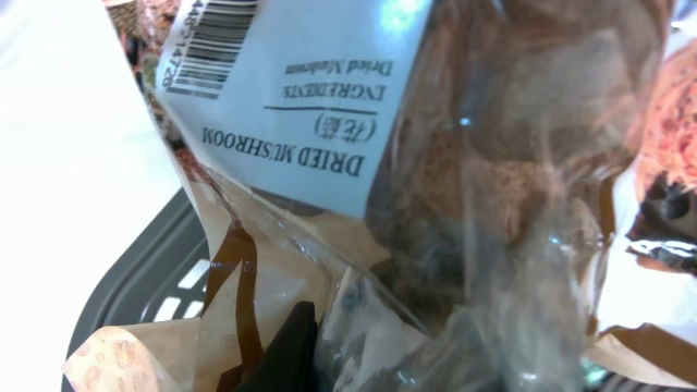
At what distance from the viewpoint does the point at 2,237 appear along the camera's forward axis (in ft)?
1.32
